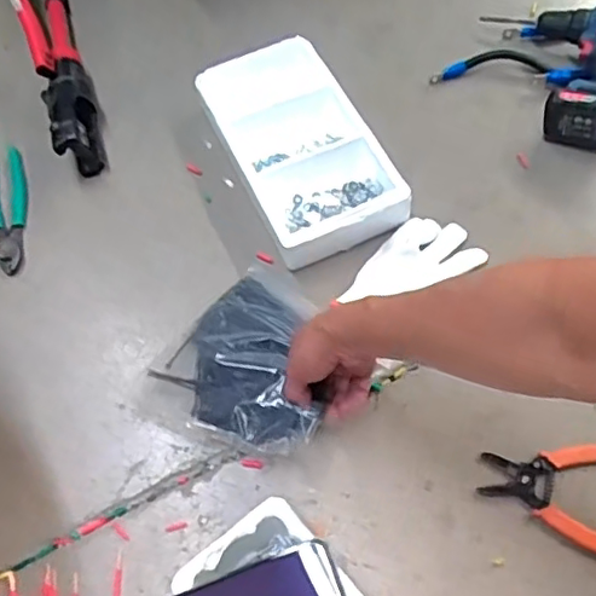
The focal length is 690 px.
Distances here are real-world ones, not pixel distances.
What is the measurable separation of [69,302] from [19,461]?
7.66 inches

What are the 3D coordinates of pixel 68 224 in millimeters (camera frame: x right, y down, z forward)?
(-297, -95, 917)

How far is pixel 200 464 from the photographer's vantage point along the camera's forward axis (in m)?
0.738

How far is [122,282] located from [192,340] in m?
0.141

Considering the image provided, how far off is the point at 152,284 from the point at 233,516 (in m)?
0.303

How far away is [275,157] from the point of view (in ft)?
3.057

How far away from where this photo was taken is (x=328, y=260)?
0.861m

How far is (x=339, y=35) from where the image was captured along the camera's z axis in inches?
40.30

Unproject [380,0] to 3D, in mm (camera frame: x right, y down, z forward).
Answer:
(126, -455, 1067)

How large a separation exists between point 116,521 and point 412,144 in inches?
22.35

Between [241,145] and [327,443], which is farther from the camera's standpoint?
[241,145]

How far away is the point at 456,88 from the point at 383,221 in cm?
26.3

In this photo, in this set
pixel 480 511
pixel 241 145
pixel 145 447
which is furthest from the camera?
pixel 241 145

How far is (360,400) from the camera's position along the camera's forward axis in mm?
689

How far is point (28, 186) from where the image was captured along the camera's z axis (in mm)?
959

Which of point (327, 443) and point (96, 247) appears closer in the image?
point (327, 443)

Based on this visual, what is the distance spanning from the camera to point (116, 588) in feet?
2.234

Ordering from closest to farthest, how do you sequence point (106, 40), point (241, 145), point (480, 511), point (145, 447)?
point (480, 511)
point (145, 447)
point (241, 145)
point (106, 40)

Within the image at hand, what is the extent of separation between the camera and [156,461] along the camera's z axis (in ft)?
2.439

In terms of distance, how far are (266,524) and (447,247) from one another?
0.397m

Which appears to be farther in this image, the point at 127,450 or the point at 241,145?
the point at 241,145

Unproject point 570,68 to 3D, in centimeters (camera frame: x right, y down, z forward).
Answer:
(38.1, -32.2, 96.0)

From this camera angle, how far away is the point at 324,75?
3.069 ft
